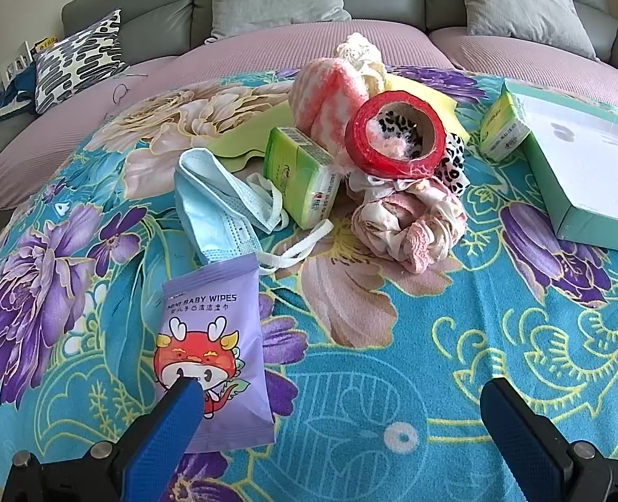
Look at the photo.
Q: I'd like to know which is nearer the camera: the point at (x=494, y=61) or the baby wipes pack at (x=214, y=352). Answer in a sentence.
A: Of the point at (x=494, y=61) and the baby wipes pack at (x=214, y=352), nearest the camera position is the baby wipes pack at (x=214, y=352).
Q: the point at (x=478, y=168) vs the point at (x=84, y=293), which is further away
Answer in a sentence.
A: Depth comparison of the point at (x=478, y=168) and the point at (x=84, y=293): the farther is the point at (x=478, y=168).
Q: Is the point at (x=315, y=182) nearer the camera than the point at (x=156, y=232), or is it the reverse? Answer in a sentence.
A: Of the two, the point at (x=315, y=182) and the point at (x=156, y=232), the one nearest the camera is the point at (x=315, y=182).
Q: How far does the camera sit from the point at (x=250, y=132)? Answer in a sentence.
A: The camera sees the point at (x=250, y=132) at a depth of 11.8 inches.
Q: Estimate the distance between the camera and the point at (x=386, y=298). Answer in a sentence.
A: The range from the camera to the point at (x=386, y=298) is 6.7 inches.
